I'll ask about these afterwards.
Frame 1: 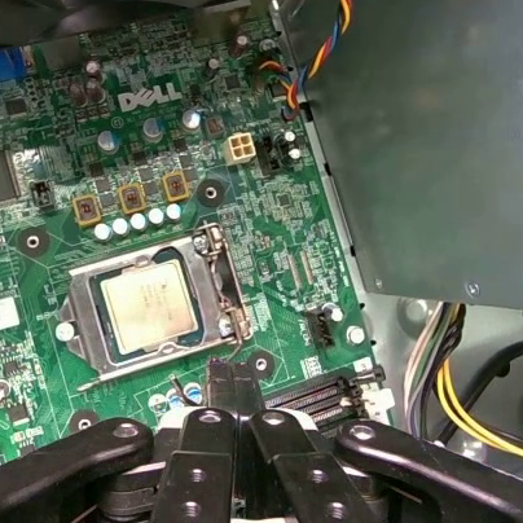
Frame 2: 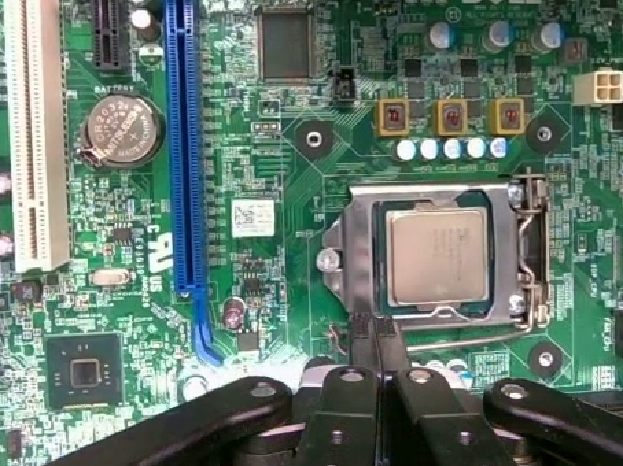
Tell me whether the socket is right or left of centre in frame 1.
left
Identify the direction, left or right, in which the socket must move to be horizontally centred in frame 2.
left
